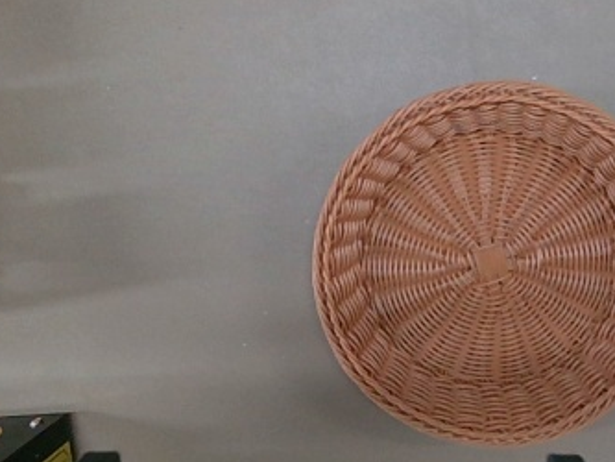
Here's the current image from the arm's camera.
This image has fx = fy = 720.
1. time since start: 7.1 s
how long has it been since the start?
it's been 7.1 seconds since the start.
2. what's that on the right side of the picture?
it's a round brown wicker basket.
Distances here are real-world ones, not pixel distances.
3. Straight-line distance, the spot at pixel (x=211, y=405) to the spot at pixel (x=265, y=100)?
28 cm
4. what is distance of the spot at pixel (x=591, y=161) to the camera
56 cm
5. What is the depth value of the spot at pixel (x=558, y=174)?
58 cm
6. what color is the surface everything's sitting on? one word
gray
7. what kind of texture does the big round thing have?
it has a woven texture, with strands fanning out from the middle.
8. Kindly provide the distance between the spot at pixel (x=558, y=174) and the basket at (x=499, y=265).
9 cm
